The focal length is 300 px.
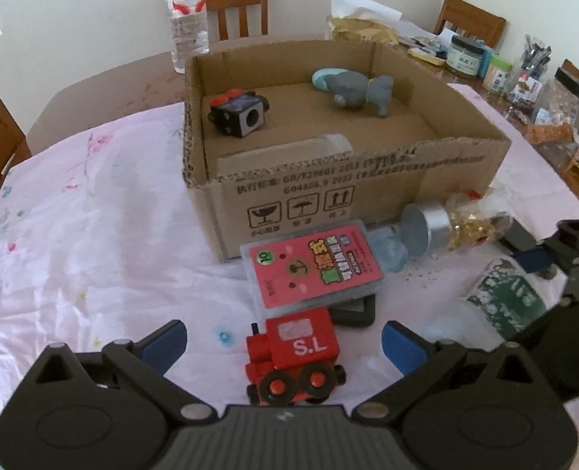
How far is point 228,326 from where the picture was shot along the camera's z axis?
0.182 m

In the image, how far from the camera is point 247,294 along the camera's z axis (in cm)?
19.7

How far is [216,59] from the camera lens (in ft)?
0.999

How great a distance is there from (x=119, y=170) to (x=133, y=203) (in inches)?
2.38

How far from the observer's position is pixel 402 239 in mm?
222

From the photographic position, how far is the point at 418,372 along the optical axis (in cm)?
7.2

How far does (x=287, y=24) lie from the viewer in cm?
107.4

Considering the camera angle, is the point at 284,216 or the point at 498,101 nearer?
the point at 284,216

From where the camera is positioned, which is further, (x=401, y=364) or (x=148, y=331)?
(x=148, y=331)

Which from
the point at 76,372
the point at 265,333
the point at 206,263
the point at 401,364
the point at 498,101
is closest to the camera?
the point at 76,372

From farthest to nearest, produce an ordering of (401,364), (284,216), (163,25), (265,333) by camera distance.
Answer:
(163,25) → (284,216) → (265,333) → (401,364)

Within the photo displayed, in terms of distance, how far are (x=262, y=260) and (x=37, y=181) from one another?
12.39 inches

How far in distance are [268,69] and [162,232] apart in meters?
0.245

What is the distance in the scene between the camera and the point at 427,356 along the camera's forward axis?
91mm

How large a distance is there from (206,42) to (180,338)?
1.519 feet

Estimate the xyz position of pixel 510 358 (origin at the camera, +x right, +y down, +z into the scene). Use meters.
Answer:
(0.070, 0.038, 0.070)

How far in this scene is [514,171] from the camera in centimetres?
29.2

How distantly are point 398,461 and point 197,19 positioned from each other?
0.513 metres

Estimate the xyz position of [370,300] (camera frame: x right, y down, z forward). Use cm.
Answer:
(5.2, 4.2, 18.7)

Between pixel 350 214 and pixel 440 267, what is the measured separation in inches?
3.29

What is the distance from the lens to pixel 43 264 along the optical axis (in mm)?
200

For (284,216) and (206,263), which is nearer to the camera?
(284,216)

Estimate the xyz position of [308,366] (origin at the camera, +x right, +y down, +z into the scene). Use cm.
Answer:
(1.0, 6.6, 14.2)
